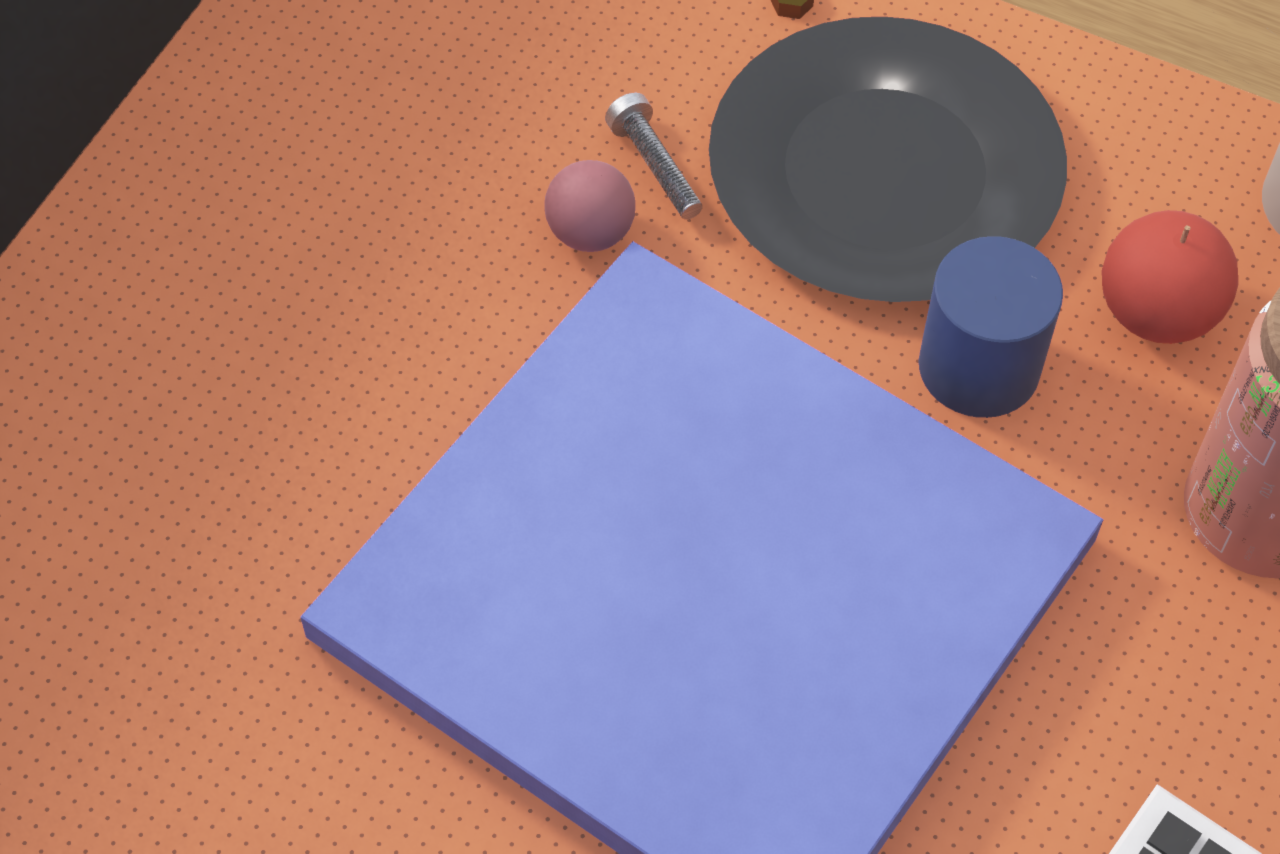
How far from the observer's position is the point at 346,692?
962 mm

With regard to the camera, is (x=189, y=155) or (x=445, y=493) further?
(x=189, y=155)

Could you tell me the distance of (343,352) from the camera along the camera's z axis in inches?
41.32

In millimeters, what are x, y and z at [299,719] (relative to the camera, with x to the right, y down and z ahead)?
(-143, 123, 955)

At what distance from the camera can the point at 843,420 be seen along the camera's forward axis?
1.007 metres

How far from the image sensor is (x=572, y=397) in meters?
1.012

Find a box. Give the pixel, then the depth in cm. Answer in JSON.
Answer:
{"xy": [703, 581], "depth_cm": 96.6}

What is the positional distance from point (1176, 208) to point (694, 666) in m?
0.346

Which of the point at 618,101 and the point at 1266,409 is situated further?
the point at 618,101

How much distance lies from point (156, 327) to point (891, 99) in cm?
37.3

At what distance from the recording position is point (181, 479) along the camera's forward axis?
1.014m

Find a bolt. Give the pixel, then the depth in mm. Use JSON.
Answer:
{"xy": [637, 126], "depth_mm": 1098}

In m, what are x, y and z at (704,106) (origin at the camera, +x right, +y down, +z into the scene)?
(0.032, -0.158, 1.125)

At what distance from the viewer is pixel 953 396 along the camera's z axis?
1025 mm

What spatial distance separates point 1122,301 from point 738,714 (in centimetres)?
26.5

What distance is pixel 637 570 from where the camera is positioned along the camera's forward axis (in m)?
0.968

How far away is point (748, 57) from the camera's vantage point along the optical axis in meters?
1.141

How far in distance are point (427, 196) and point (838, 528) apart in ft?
0.884
